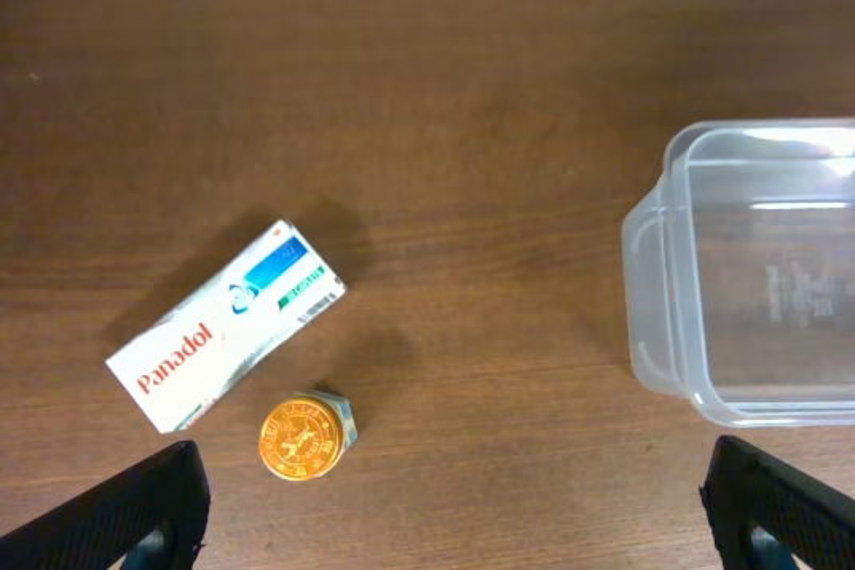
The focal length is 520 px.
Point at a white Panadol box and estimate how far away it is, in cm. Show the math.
Position in the image: (177, 368)
Edges: (137, 401), (317, 255)
Size in pixels = sqrt((317 - 137)^2 + (401 - 255)^2) = 232 px
Physical size ≈ 12.0 cm
Distance = focal length * physical size / size in pixels = 520 * 12.0 / 232 = 26.9 cm
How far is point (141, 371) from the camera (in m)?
0.268
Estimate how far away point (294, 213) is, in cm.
31.8
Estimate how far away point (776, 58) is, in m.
0.347
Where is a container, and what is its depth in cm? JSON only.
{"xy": [798, 227], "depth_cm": 32.7}
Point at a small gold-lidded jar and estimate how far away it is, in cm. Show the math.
Position in the image: (308, 431)
Edges: (278, 405), (336, 463)
Size in pixels = sqrt((336 - 278)^2 + (463 - 405)^2) = 82 px
Physical size ≈ 3.9 cm
Distance = focal length * physical size / size in pixels = 520 * 3.9 / 82 = 24.7 cm
